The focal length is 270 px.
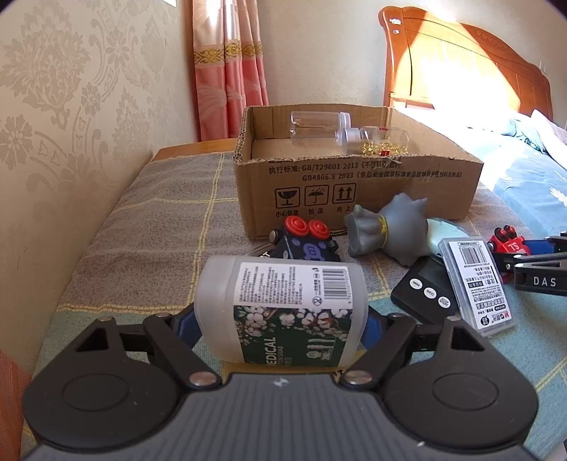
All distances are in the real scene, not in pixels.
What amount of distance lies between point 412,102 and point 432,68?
25.6 cm

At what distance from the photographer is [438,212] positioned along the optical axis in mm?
238

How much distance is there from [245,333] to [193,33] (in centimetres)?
88.5

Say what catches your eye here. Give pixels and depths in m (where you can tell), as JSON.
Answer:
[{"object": "black timer", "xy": [424, 293], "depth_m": 0.176}, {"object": "dark cube toy", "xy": [307, 243], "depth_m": 0.186}, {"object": "open cardboard box", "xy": [354, 192], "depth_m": 0.215}, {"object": "frosted plastic bottle", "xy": [280, 309], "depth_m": 0.103}, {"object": "clear empty jar", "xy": [317, 126]}]

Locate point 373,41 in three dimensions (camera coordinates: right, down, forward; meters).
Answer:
(0.509, -1.079, 1.086)

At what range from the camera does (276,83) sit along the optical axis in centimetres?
121.6

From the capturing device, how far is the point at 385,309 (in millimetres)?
179

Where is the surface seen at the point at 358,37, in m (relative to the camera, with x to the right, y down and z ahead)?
(0.417, -1.081, 1.076)

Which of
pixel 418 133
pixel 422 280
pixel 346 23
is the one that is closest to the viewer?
pixel 422 280

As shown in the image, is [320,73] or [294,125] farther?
[320,73]

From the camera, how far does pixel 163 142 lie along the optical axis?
20.51 inches

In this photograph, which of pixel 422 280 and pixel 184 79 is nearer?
pixel 422 280

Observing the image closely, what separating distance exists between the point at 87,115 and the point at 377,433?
1.219 feet

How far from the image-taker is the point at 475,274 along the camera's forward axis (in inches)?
6.58

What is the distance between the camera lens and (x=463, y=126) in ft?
3.318

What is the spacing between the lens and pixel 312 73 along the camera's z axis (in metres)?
1.206

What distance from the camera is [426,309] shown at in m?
0.165

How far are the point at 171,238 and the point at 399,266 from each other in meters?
0.213
